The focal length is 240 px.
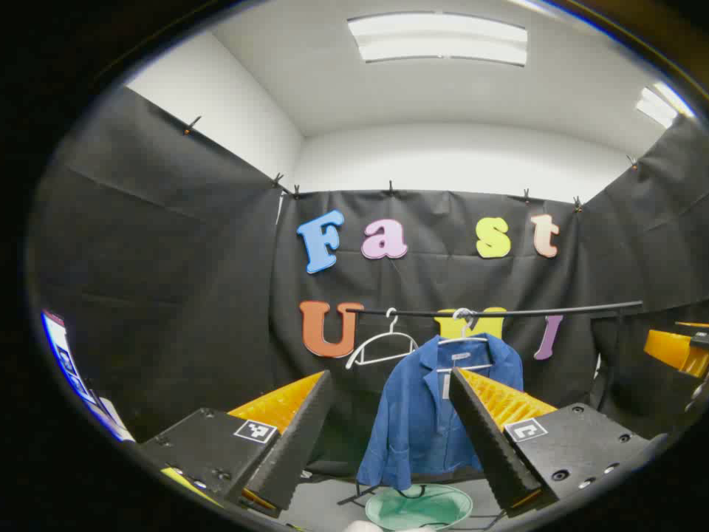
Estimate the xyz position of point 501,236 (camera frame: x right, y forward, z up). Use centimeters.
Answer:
(69.5, 96.8, 17.1)

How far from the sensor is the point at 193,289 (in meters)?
0.758

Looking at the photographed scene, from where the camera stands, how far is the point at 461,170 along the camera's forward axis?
1555mm

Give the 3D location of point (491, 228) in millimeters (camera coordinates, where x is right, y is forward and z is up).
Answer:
(655, 993, 214)

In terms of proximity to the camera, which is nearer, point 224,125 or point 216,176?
point 216,176

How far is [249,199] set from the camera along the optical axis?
1.047 meters

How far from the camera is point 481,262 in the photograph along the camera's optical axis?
3.189ft

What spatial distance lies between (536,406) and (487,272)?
3.345 ft

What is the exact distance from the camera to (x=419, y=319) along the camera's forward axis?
3.176 ft

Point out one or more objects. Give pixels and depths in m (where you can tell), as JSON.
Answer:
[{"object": "thin black rail", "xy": [515, 312], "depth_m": 0.435}, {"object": "blue button-up jacket", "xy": [432, 414], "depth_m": 0.466}, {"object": "round pale-green laundry hamper", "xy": [419, 507]}, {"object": "white wire hanger", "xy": [466, 341]}]

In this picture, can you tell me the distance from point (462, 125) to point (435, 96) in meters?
0.440

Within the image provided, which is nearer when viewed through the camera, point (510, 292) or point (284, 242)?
point (510, 292)

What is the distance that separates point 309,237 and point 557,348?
4.372 feet

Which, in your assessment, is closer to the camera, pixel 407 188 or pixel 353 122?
pixel 407 188

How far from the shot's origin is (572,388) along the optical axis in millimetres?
561

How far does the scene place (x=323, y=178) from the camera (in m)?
1.908

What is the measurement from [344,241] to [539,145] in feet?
6.143

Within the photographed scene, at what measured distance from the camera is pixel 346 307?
3.453 feet
